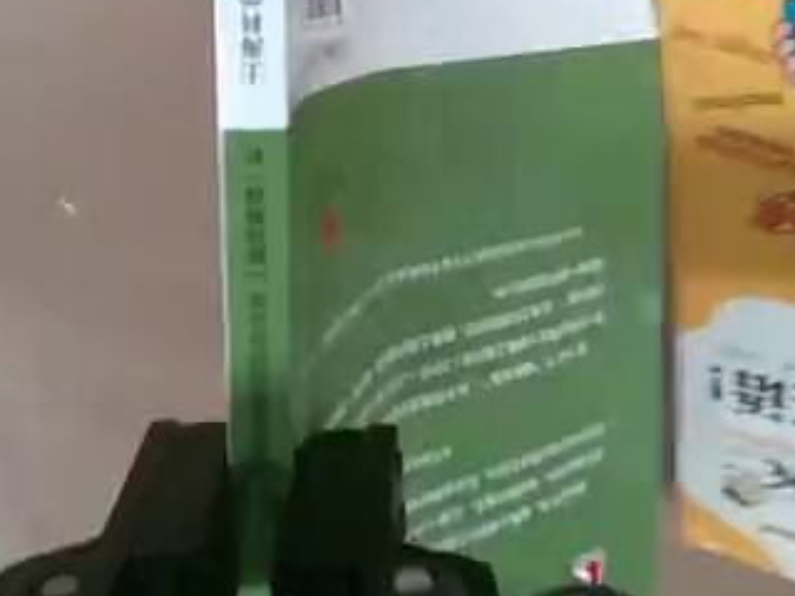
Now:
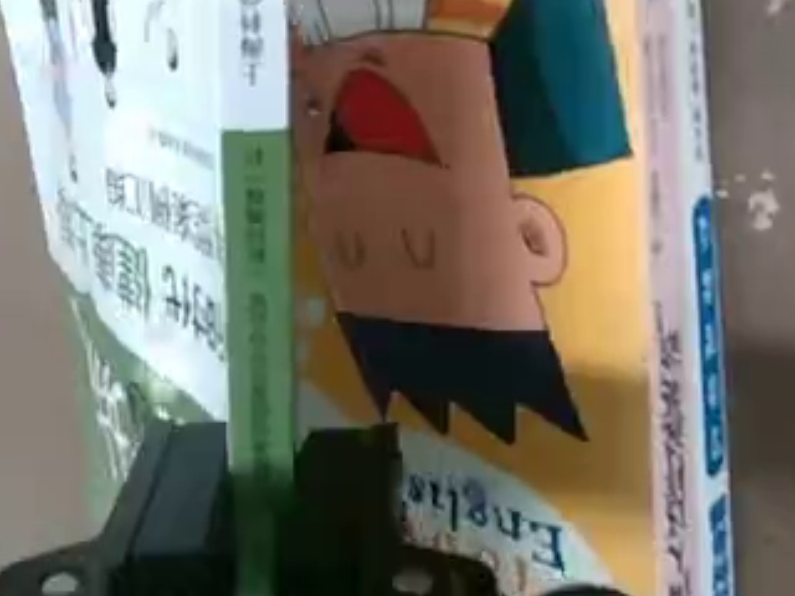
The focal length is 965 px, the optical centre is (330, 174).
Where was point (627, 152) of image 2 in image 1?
out of view
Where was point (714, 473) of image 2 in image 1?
out of view
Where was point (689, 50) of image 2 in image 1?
out of view
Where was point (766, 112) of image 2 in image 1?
out of view
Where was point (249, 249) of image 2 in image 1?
moved
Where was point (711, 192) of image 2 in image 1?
out of view
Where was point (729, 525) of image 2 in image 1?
out of view
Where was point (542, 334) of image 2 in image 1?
out of view
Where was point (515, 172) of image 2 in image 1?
out of view
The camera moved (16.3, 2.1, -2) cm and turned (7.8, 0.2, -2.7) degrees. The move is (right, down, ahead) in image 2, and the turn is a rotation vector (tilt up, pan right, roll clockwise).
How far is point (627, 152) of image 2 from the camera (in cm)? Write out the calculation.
Same point in image 1: out of view, so can't triangulate
Estimated depth: about 17.0 cm
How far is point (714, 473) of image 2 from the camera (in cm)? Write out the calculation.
Same point in image 1: out of view, so can't triangulate
Estimated depth: about 19.6 cm
